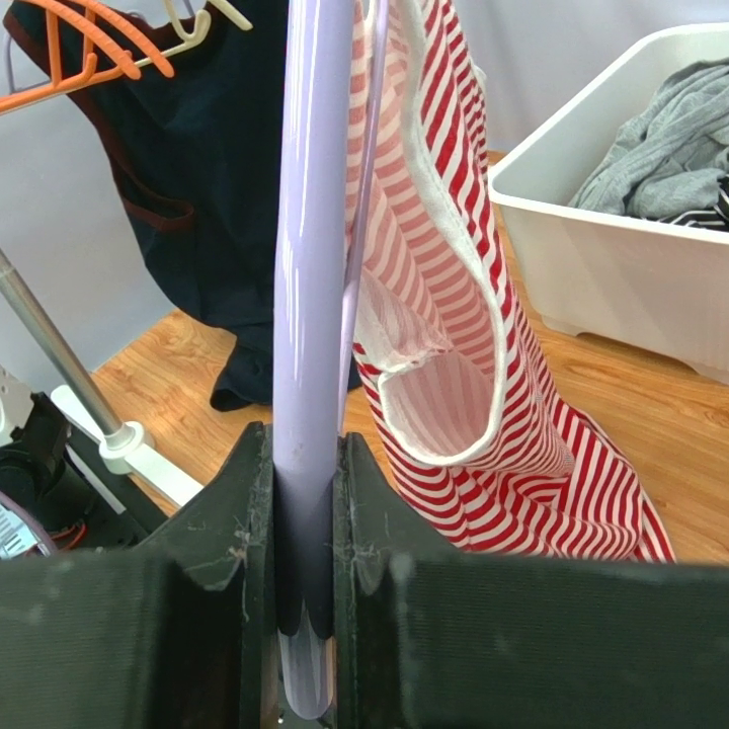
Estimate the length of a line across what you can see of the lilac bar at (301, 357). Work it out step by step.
Actual size ≈ 1.1 cm
Edge pixels: (275, 357), (338, 359)
Size in pixels = √((338 − 275)² + (359 − 357)²) = 63 px
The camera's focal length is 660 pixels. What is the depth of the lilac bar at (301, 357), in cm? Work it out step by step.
Depth = focal length × actual size ÷ size in pixels = 660 × 1.1 ÷ 63 = 11.5 cm
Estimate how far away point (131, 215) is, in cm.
74.8
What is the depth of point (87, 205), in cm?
91.4
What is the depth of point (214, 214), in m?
0.770
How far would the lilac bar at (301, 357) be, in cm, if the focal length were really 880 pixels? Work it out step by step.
Depth = focal length × actual size ÷ size in pixels = 880 × 1.1 ÷ 63 = 15.4 cm
